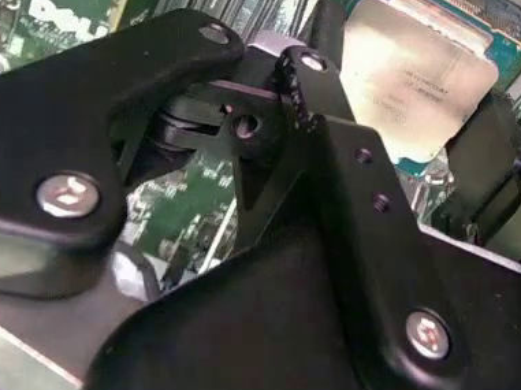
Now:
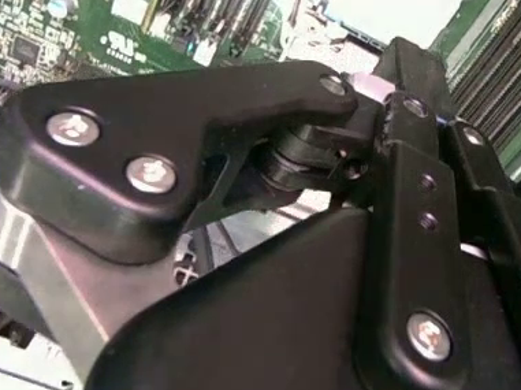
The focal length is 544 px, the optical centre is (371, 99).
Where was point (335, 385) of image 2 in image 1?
on the gripper
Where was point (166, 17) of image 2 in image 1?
hidden
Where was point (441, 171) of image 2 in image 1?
on the gripper
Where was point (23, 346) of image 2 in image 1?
out of view
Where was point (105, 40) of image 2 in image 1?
hidden
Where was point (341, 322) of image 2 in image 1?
on the gripper
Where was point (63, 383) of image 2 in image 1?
out of view
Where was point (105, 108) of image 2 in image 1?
on the gripper
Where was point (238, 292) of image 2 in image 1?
on the gripper
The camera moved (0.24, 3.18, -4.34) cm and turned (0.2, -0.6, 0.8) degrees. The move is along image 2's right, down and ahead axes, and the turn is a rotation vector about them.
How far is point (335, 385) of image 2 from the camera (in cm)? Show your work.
Match in image 1: it moves with the camera, so can't triangulate
Depth: about 6.1 cm
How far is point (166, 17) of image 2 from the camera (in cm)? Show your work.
Match in image 1: hidden, so can't triangulate
Depth: about 21.2 cm
